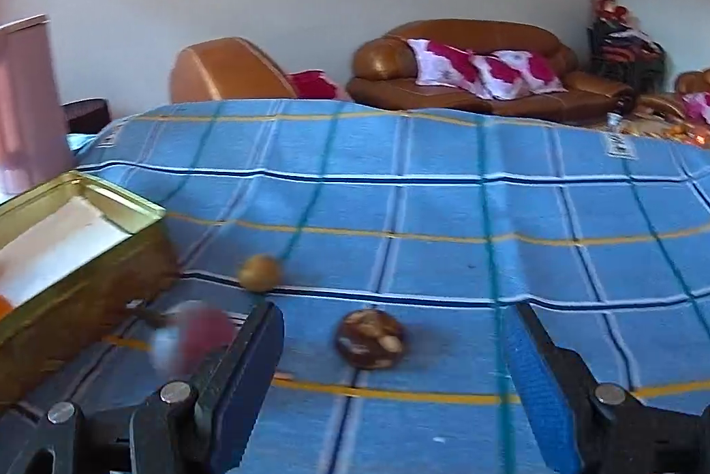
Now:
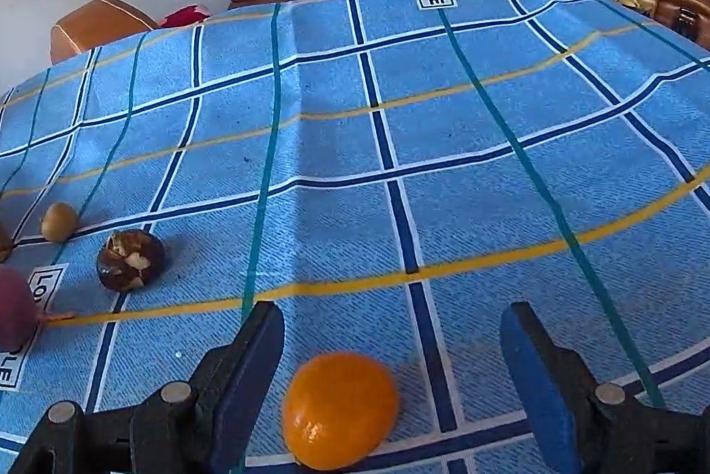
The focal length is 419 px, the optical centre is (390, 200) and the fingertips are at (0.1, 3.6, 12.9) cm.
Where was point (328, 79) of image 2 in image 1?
[532, 204]
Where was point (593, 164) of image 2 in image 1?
out of view
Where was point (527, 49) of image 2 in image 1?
[692, 210]
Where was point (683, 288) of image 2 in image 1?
out of view
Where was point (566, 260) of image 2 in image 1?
out of view
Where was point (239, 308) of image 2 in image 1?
[498, 405]
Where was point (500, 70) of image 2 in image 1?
[673, 227]
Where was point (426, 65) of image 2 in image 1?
[614, 210]
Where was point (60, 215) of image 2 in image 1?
[266, 267]
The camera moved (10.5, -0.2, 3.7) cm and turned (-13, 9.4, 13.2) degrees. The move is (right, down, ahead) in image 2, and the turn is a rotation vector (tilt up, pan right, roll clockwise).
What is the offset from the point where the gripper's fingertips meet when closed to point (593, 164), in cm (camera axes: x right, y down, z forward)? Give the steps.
Same point in image 1: out of view, so can't triangulate
Depth by eye ≈ 21.6 cm
Right of the camera ≈ 11.5 cm
Down from the camera ≈ -2.0 cm
From the fingertips = (right, down, depth) - fingertips = (11.5, -2.0, 21.6) - (0.1, 3.6, 12.9) = (11.4, -5.6, 8.7) cm
Is that point where the fingertips would close? no
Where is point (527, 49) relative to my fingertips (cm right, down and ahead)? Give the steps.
Same point in image 1: (692, 210)
Lens distortion: too large to triangulate
Depth by eye ≈ 31.5 cm
Right of the camera ≈ 11.2 cm
Down from the camera ≈ -12.4 cm
From the fingertips = (right, down, depth) - fingertips = (11.2, -12.4, 31.5) - (0.1, 3.6, 12.9) = (11.1, -16.0, 18.6) cm
Is that point where the fingertips would close? no
